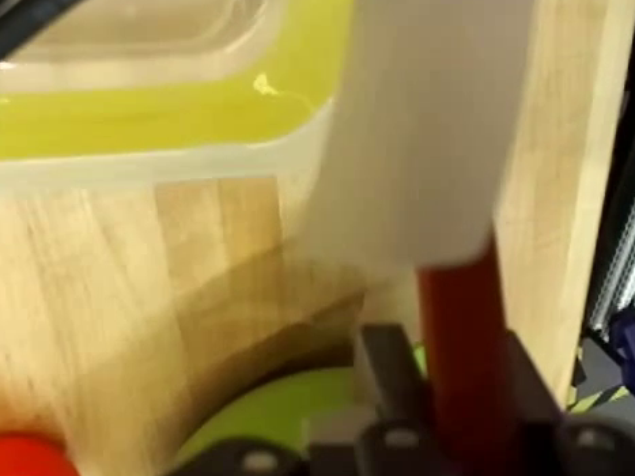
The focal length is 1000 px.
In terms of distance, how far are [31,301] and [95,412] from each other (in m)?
0.07

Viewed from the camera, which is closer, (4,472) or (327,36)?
(327,36)

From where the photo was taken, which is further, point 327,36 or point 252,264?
point 252,264

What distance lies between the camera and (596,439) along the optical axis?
0.422ft

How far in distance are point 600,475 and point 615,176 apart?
0.75 m

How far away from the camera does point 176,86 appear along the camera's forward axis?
36.7 centimetres

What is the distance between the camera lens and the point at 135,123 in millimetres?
351

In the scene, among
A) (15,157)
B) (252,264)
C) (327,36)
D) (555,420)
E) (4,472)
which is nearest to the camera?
(555,420)

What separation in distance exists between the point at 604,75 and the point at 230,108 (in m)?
0.19

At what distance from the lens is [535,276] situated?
52.5cm

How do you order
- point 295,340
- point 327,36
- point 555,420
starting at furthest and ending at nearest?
point 295,340 → point 327,36 → point 555,420

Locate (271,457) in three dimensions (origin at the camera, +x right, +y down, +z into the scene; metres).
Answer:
(-0.006, 0.026, 0.119)

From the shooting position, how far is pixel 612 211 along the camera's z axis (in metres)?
0.84

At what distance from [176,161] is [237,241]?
8.1cm

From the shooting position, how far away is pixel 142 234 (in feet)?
1.32

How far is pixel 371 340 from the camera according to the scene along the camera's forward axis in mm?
166

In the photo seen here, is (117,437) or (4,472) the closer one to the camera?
(4,472)

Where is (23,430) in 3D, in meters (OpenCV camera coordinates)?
(-0.130, 0.085, 0.432)

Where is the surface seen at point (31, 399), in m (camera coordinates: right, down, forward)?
(-0.124, 0.070, 0.425)

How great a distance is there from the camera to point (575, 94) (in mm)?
463

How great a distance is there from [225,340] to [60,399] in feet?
0.26

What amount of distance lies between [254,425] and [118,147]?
0.480 ft

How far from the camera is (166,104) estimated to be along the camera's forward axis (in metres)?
0.36
